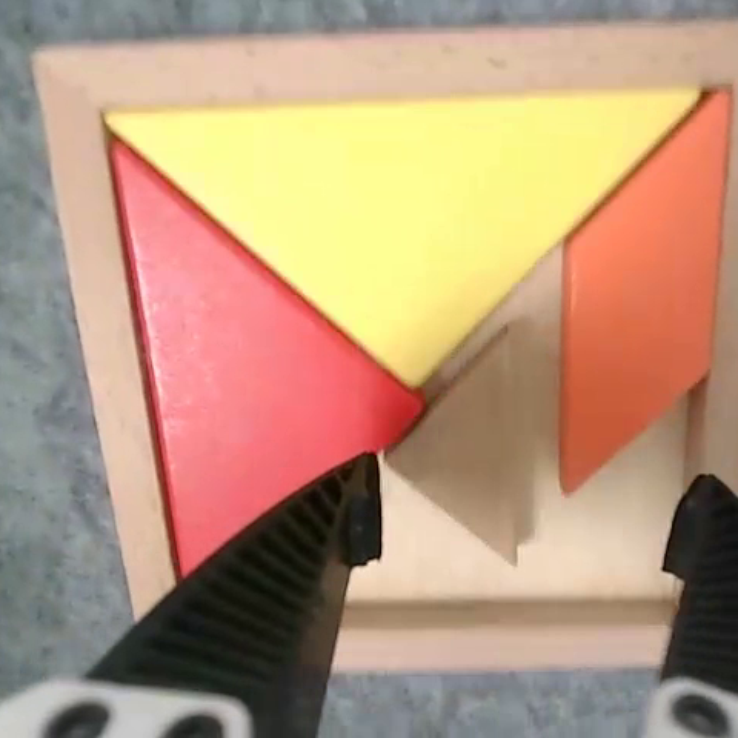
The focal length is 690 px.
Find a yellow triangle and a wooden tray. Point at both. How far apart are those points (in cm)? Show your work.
Yellow triangle: pixel (395, 199), depth ≈ 12.0 cm
Wooden tray: pixel (412, 54), depth ≈ 11.2 cm
Difference across the image ≈ 2.1 cm
Depth difference = 12.0 - 11.2 = 0.8 cm
Straight-line distance = √(difference across the image² + depth difference²) = √(2.1² + 0.8²) = 2.2 cm
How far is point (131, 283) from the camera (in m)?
0.126
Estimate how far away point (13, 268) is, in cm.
13.2
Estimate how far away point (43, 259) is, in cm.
13.1
